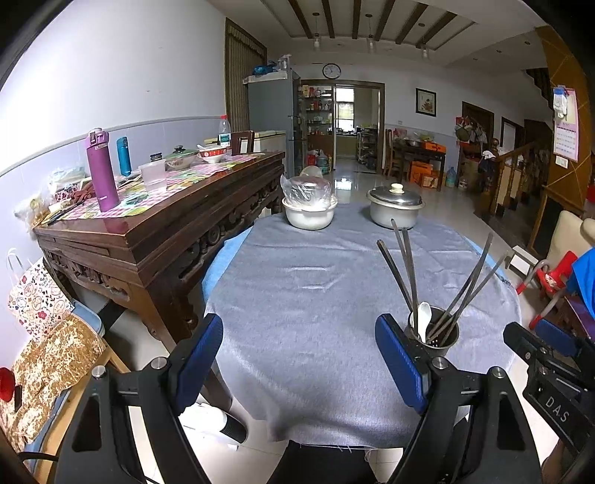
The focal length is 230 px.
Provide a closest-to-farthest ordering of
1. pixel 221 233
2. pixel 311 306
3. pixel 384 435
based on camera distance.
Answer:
pixel 384 435
pixel 311 306
pixel 221 233

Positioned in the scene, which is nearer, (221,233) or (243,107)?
(221,233)

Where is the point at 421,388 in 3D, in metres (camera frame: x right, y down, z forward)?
(0.046, 0.049, 0.065)

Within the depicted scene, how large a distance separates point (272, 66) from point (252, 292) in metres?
3.394

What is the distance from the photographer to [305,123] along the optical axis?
379.2 cm

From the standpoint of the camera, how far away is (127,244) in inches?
11.98

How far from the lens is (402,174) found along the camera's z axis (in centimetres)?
399.8

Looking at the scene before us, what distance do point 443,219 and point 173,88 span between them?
126.32 inches

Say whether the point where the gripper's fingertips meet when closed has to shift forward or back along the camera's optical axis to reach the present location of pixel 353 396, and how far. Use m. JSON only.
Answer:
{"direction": "forward", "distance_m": 0.149}

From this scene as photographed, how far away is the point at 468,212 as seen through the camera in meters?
2.710

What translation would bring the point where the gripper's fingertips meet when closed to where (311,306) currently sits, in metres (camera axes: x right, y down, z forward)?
(0.028, 0.066, 0.314)

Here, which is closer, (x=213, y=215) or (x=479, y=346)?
(x=479, y=346)

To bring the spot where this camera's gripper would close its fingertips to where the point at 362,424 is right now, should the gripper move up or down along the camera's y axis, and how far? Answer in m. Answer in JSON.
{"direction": "down", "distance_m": 0.197}

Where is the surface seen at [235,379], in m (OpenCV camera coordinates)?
(-0.110, 0.221, 0.357)

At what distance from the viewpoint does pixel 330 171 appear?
14.415 ft

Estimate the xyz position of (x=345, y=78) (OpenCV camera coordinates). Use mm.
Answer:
(991, -3606, 3554)

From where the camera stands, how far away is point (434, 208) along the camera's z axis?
8.939 feet

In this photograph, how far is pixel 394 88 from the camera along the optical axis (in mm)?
3431

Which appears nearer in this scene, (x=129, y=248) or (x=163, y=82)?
(x=129, y=248)

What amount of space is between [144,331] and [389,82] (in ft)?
17.698

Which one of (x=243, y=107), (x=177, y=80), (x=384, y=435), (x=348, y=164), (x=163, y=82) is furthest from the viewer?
(x=348, y=164)

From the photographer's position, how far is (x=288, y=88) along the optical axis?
2.437 m

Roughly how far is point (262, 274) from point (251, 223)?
354mm

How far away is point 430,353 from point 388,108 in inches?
196.68

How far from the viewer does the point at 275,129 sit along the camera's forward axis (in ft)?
9.100

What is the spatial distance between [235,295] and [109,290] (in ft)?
1.142

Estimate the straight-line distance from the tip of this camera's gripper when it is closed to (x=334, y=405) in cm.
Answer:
23.0
